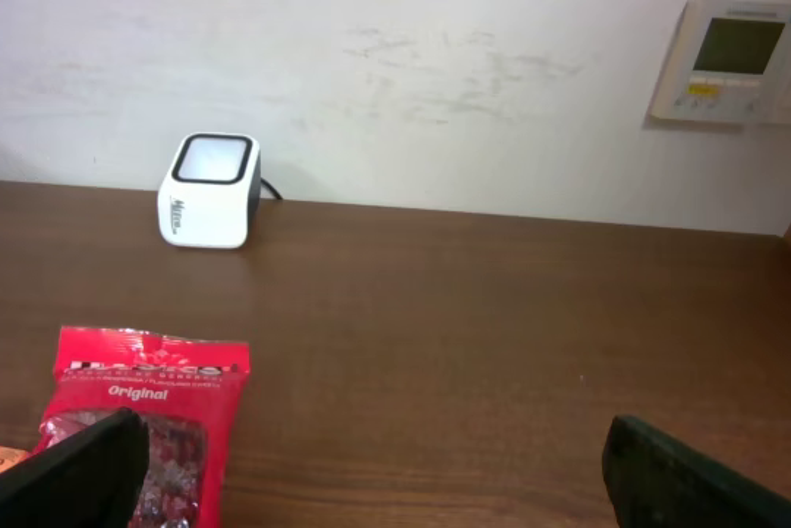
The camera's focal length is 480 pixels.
The lateral correction needed for the snack bag at <175, 379> is to the left.
For the fingertips to be even with the snack bag at <175, 379>, the arm must advance 14.5 cm.
